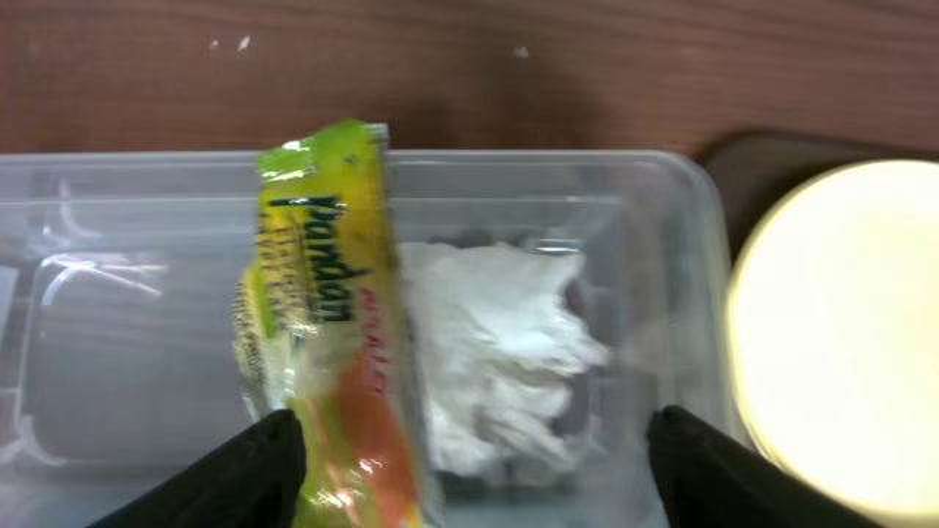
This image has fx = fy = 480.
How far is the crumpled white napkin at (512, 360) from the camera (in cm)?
23.2
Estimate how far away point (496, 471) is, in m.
0.23
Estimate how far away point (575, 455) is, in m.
0.23
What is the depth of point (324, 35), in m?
0.28
